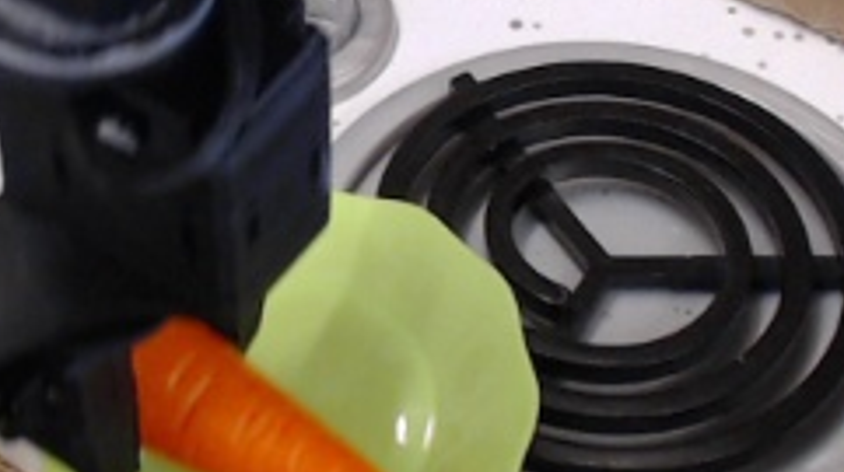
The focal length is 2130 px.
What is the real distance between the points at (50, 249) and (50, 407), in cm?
2.7
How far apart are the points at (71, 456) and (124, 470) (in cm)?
2.0
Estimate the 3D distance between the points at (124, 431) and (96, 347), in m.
0.027
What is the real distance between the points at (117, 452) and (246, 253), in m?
0.064
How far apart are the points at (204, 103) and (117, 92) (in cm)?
1.3
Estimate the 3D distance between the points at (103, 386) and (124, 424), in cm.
1.7
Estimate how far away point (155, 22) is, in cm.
30.2
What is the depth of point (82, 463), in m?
0.353
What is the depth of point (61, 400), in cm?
33.6
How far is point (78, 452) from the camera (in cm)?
34.9
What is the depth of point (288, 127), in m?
0.308
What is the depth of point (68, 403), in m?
0.337
